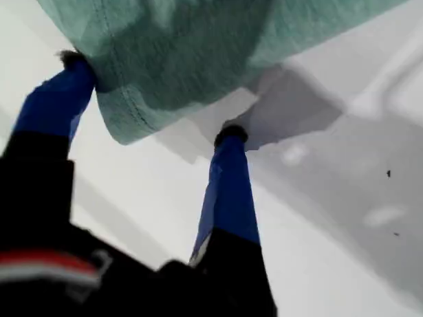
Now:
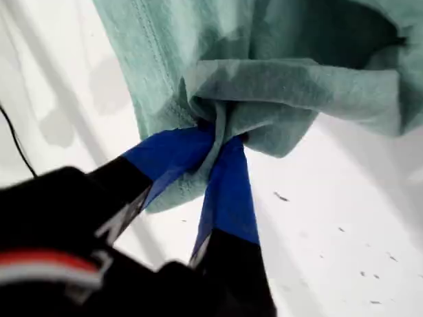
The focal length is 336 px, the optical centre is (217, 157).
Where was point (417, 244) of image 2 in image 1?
out of view
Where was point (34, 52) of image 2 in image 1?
out of view
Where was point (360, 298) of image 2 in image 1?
out of view
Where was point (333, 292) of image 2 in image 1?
out of view
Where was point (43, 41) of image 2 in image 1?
out of view
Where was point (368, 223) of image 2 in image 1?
out of view
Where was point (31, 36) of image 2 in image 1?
out of view
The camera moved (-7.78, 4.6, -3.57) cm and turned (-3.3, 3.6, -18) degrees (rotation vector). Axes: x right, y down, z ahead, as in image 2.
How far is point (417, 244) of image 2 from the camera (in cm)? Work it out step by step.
Same point in image 1: out of view, so can't triangulate
Estimated depth ≈ 19.1 cm
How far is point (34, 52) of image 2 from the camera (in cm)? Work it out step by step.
Same point in image 1: out of view, so can't triangulate
Estimated depth ≈ 34.2 cm
